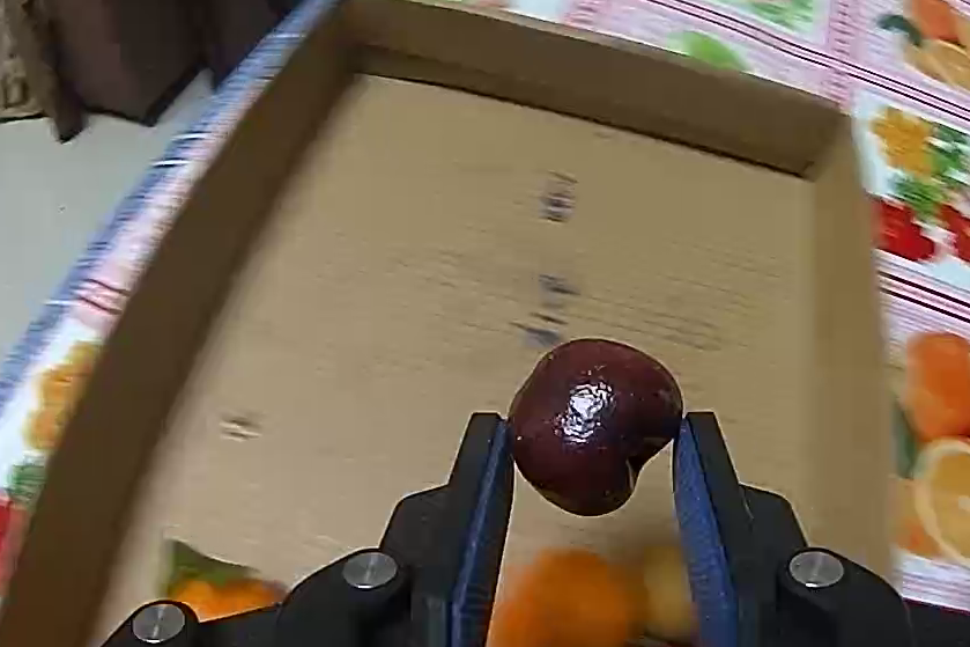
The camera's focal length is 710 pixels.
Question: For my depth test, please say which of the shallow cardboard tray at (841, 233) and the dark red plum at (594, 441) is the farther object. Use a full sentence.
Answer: Measured from the camera, the farther of the shallow cardboard tray at (841, 233) and the dark red plum at (594, 441) is the shallow cardboard tray.

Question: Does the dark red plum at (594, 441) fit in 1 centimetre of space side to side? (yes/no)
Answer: no

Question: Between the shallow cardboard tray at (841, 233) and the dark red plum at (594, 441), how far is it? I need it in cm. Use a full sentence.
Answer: In the real scene, the dark red plum at (594, 441) and the shallow cardboard tray at (841, 233) are separated by 16 centimetres, point to point.

